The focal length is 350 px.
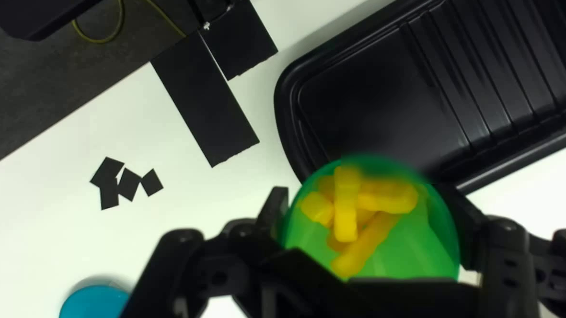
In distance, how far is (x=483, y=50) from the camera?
0.867 feet

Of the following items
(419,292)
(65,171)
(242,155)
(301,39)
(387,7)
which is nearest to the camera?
(419,292)

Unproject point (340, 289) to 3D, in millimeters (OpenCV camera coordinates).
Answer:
(13, 30, 82)

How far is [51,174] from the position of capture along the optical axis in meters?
0.336

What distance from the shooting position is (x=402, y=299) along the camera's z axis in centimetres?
8.6

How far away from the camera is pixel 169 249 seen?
0.108 metres

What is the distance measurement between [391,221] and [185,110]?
0.221 metres

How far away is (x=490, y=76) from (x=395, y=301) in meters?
0.245

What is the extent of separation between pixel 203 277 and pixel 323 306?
50 mm

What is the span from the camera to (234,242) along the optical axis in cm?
11.6

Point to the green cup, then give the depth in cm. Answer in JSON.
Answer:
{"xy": [409, 249], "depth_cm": 13.4}

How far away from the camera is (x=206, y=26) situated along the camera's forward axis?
0.292 meters

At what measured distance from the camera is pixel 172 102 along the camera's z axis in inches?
12.14

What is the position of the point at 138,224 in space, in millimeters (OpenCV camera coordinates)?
(-135, 61, 334)

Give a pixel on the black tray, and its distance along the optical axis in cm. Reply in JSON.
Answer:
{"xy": [385, 101], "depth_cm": 28.0}

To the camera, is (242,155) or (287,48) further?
(242,155)

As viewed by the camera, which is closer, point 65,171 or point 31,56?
point 65,171

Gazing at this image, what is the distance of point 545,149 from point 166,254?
264 millimetres

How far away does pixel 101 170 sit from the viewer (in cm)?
32.9
